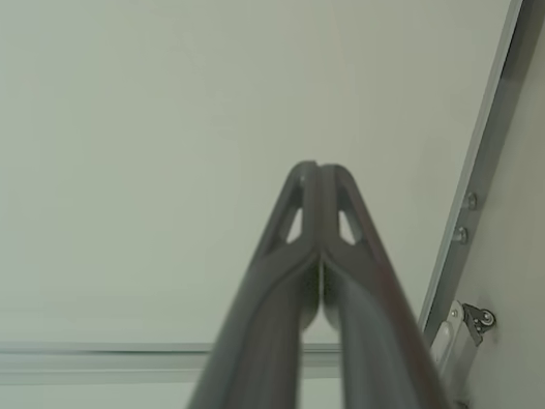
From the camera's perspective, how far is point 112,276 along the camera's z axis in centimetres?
105.6

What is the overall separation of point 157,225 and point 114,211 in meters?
0.083

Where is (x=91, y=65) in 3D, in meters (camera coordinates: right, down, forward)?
(-0.292, -0.223, 0.812)

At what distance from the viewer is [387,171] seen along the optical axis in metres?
0.945

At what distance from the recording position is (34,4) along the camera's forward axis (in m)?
0.754

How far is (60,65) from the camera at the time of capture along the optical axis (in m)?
0.810

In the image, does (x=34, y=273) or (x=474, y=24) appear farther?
(x=34, y=273)

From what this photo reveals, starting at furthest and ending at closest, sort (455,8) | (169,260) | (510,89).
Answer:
(169,260), (510,89), (455,8)

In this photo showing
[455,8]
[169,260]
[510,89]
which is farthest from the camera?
[169,260]

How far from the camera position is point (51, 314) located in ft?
3.631

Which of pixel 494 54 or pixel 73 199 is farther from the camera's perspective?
pixel 73 199

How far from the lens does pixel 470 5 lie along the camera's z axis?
30.29 inches

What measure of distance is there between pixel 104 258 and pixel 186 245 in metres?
0.161

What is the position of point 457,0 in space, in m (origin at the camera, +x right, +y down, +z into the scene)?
(0.299, -0.327, 0.765)

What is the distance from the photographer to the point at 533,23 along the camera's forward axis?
0.819 meters

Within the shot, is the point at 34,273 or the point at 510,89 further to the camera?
the point at 34,273

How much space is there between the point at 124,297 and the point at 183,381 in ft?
0.676

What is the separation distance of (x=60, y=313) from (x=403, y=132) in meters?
0.791

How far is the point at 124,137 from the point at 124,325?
1.471ft

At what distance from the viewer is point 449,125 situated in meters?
0.894

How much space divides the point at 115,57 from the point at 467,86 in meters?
0.599

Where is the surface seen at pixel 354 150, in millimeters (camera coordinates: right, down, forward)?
(151, -98, 917)

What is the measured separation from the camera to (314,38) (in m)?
0.797
